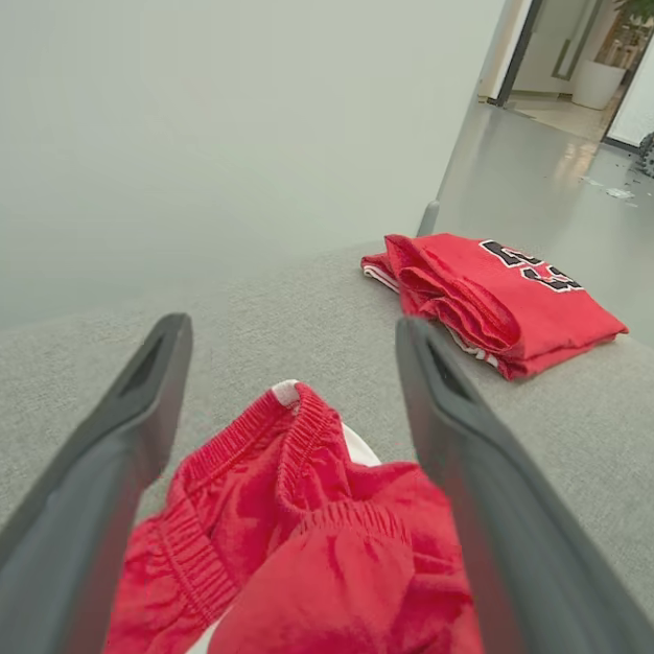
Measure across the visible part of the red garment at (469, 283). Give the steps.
True span ≈ 19.3 cm
Endpoints: (394, 235), (579, 354)
Apparent span = √((579 - 394)² + (354 - 235)²) = 220 px
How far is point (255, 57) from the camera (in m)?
0.67
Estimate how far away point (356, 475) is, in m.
0.25
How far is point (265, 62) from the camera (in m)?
0.68
